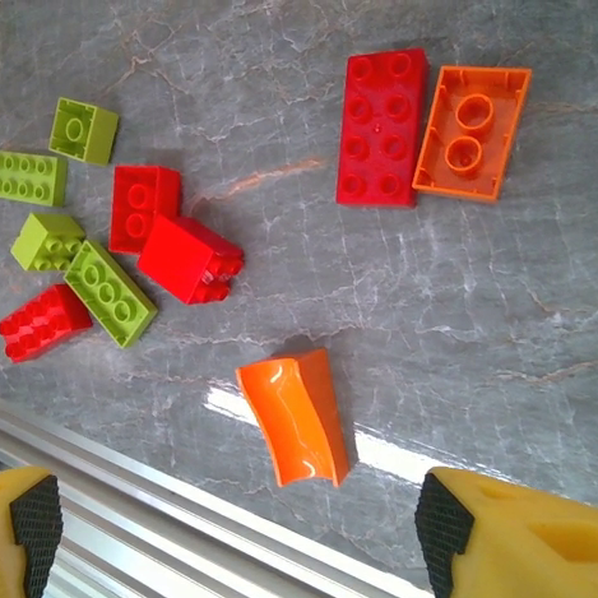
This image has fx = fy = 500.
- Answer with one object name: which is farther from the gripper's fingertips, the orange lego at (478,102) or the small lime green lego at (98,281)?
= small lime green lego
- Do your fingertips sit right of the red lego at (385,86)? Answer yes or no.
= No.
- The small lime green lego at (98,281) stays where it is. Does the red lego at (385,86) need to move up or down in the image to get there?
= down
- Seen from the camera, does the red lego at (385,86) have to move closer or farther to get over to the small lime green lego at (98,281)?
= farther
